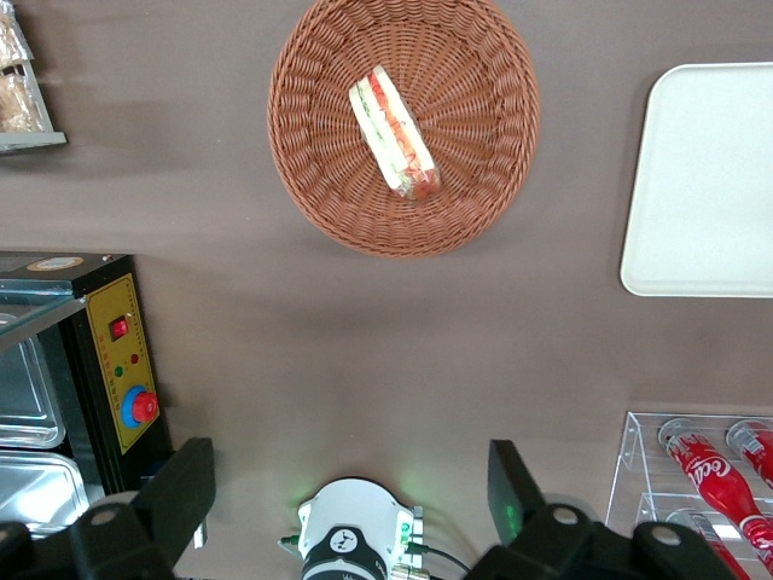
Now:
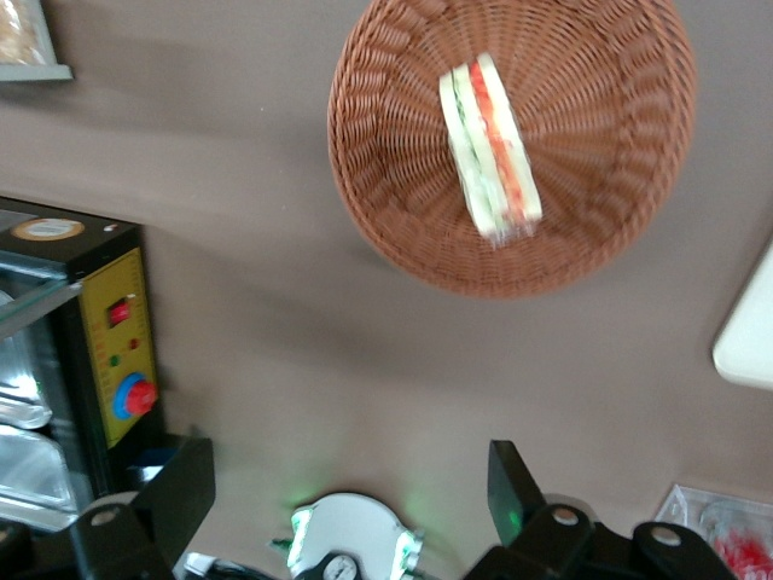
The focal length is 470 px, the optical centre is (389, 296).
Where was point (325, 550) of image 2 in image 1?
[328, 528]
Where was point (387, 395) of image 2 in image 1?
[361, 373]
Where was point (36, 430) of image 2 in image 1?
[53, 450]
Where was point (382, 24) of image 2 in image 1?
[297, 57]
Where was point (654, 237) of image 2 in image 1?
[545, 188]
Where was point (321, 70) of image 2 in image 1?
[260, 102]
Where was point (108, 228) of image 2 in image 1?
[104, 258]
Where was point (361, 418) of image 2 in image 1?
[344, 400]
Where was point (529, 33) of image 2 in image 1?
[409, 46]
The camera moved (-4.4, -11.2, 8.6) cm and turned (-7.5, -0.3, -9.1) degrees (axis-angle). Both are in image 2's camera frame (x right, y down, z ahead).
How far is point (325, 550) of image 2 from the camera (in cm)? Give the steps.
In image 1: (328, 528)
Lens distortion: small
With the camera's turn undone = (328, 528) rotated by (7.5, 0.3, 9.1) degrees = (304, 444)
Shift in y = 444 − 550 = -106 px
Pixels from centre = 444 − 296 = 148 px
Depth = (focal length × move down − pixels from centre × move ahead) ÷ shift = (470 × (-11.2) − 148 × 8.6) ÷ (-106) = (-5264 − 1272.8) ÷ (-106) = -6536.8 ÷ (-106) = 61.7 cm
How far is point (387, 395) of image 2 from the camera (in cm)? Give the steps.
In image 1: (361, 373)
Lens distortion: small
With the camera's turn undone = (361, 373) rotated by (7.5, 0.3, 9.1) degrees = (357, 306)
Shift in y = 306 − 395 = -89 px
Pixels from centre = 306 − 296 = 10 px
Depth = (focal length × move down − pixels from centre × move ahead) ÷ shift = (470 × (-11.2) − 10 × 8.6) ÷ (-89) = (-5264 − 86) ÷ (-89) = -5350 ÷ (-89) = 60.1 cm
